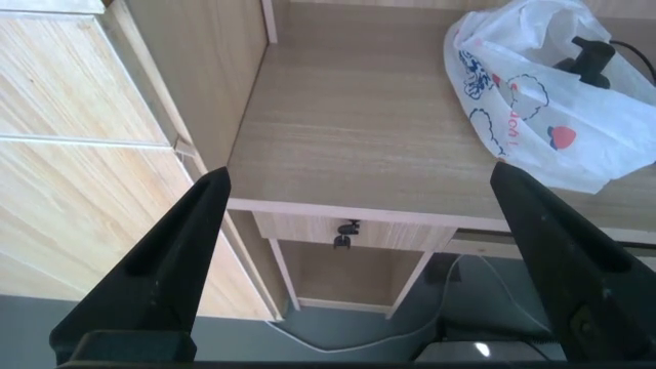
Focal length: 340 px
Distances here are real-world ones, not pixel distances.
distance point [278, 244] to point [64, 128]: 357 millimeters
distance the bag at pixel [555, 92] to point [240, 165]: 373 millimeters
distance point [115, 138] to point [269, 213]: 206 millimeters
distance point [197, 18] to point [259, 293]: 537 millimeters
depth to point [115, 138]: 314 millimeters
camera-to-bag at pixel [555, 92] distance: 367 millimeters
